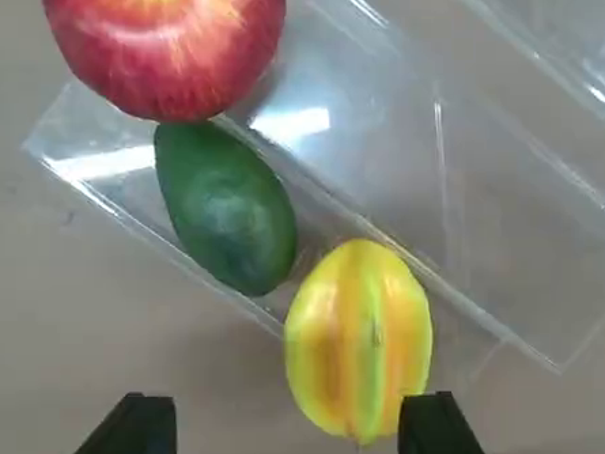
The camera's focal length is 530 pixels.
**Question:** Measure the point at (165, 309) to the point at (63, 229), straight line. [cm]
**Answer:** Looks like 7.8 centimetres.

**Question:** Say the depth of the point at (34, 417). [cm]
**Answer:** Its depth is about 33.9 centimetres.

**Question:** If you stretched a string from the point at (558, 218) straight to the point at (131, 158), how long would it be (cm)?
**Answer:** Approximately 26.8 centimetres.

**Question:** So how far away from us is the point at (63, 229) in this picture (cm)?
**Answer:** Maybe 32.5 centimetres.

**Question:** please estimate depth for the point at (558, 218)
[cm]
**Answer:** 32.8 centimetres or so.

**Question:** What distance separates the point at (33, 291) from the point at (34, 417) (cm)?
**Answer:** Best guess: 8.3 centimetres.

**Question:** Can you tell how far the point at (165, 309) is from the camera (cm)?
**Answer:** I'd say 33.1 centimetres.

